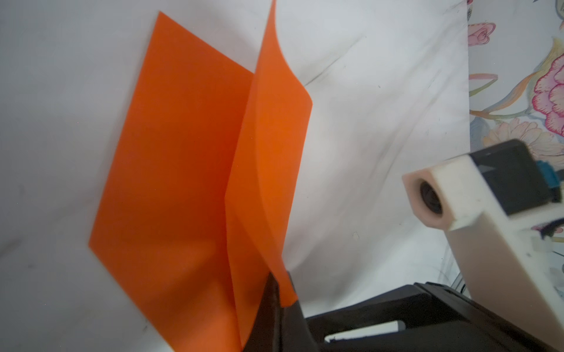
distance from camera to the orange paper seen at (170, 152)? [inches]
Answer:
Around 3.5 in
In the image from the wrist camera, what shift lines the gripper up on the orange paper seen at (170, 152)? [inches]
Answer:
Left by 1.9 in, up by 2.1 in
